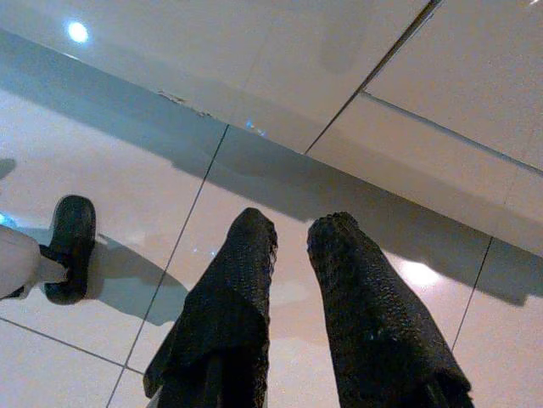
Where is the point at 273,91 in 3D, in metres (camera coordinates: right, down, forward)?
(0.004, -0.130, 0.405)

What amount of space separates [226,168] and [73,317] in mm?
400

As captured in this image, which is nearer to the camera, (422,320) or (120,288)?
(422,320)

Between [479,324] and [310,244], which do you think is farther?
[479,324]

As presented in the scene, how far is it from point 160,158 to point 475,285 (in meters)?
0.69

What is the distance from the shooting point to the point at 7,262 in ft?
1.27

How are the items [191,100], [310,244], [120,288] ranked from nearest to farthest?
[310,244], [191,100], [120,288]

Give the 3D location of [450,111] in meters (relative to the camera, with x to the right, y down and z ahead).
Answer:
(0.164, -0.080, 0.307)

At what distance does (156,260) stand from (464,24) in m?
0.60

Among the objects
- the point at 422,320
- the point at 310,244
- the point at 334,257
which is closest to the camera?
the point at 422,320

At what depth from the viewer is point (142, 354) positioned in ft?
2.09

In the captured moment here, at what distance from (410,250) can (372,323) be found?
2.265 ft

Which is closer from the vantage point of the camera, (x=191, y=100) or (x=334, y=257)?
(x=334, y=257)

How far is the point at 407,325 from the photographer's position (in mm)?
60

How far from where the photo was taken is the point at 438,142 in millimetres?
375

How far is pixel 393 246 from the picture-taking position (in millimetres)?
690

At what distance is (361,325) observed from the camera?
64mm

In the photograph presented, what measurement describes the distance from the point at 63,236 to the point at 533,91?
0.69 metres

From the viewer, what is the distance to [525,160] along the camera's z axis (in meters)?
0.34

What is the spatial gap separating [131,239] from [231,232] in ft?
2.04

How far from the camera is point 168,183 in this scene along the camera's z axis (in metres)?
0.66

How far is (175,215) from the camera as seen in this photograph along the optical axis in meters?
0.66

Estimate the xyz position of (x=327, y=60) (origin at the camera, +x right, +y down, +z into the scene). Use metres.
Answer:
(0.051, -0.125, 0.303)
